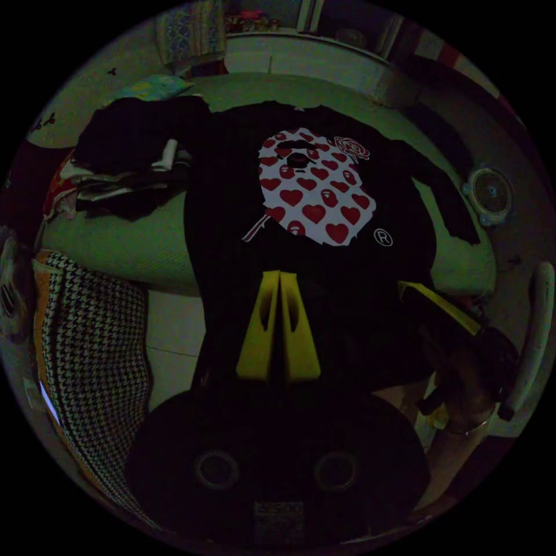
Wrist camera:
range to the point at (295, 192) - 17.2in
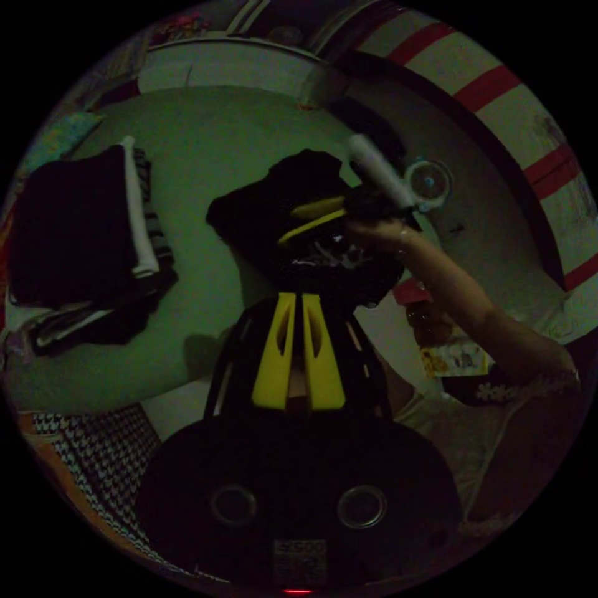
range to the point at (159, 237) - 12.5in
